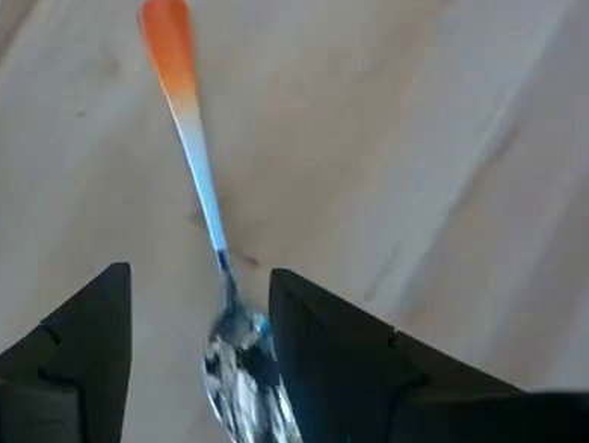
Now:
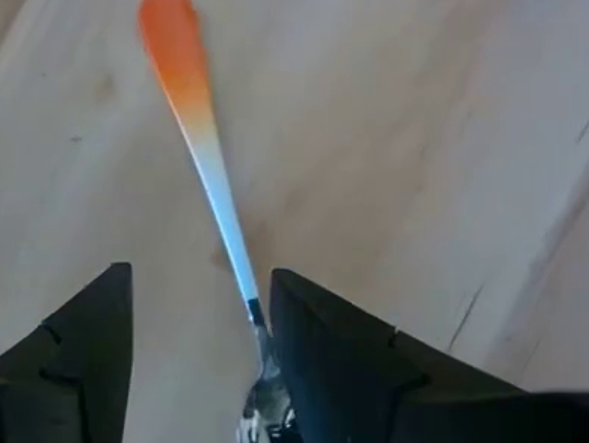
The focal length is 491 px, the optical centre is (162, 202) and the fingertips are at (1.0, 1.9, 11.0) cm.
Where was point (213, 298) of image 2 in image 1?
[188, 250]
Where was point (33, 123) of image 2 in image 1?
[47, 95]
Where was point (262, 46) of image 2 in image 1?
[240, 47]
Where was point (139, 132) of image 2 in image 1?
[136, 110]
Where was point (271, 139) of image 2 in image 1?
[243, 125]
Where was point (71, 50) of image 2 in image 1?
[82, 35]
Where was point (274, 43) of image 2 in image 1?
[250, 45]
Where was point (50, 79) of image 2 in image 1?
[63, 59]
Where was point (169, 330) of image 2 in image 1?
[152, 273]
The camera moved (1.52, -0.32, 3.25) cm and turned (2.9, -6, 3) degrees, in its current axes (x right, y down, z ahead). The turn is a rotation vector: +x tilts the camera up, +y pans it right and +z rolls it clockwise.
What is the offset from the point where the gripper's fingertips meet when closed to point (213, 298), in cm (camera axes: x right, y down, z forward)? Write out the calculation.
Match in image 1: (188, 250)
Lens distortion: small
Without the rotation = (188, 250) rotated by (-2.9, 6, -3) degrees = (244, 273)
Disparity in x = 244 - 213 = 31 px
Pixels from centre = 244 - 162 = 82 px
Depth = (focal length * move right - pixels from centre * move ahead) / disparity = (491 * 1.52 - 82 * 3.25) / 31 = (746.32 - 266.5) / 31 = 479.82 / 31 = 15.5 cm
Right of the camera = (x - centre x) * depth / focal length = (213 - 162) * 15.5 / 491 = 1.6 cm
Down from the camera = (y - centre y) * depth / focal length = (298 - 202) * 15.5 / 491 = 3.0 cm
From the fingertips = (right, down, depth) - fingertips = (1.6, 3.0, 15.5) - (1.0, 1.9, 11.0) = (0.6, 1.1, 4.5) cm
Between the fingers? no
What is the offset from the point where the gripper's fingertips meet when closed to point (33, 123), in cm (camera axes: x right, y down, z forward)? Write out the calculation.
Match in image 1: (47, 95)
Lens distortion: small
Without the rotation = (47, 95) rotated by (-2.9, 6, -3) degrees = (96, 127)
Disparity in x = 96 - 33 = 63 px
Pixels from centre = 96 - 162 = -66 px
Depth = (focal length * move right - pixels from centre * move ahead) / disparity = (491 * 1.52 - (-66) * 3.25) / 63 = (746.32 - (-214.5)) / 63 = 960.82 / 63 = 15.3 cm
Right of the camera = (x - centre x) * depth / focal length = (33 - 162) * 15.3 / 491 = -4.0 cm
Down from the camera = (y - centre y) * depth / focal length = (123 - 202) * 15.3 / 491 = -2.5 cm
From the fingertips = (right, down, depth) - fingertips = (-4.0, -2.5, 15.3) - (1.0, 1.9, 11.0) = (-5.0, -4.4, 4.3) cm
Between the fingers? no
